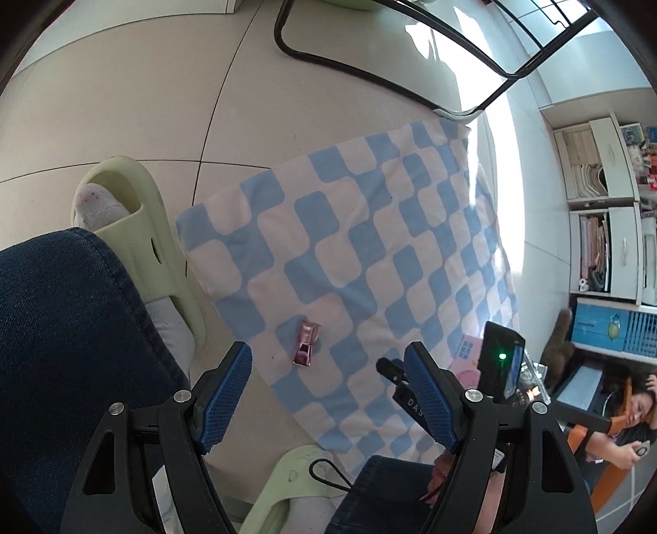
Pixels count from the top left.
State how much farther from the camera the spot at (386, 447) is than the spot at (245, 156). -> 4.3 in
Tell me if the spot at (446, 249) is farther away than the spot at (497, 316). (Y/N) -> N
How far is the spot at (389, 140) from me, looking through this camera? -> 13.4 in
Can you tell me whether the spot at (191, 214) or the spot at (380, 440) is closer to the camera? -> The spot at (191, 214)
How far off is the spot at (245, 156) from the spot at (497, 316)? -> 22.7 in
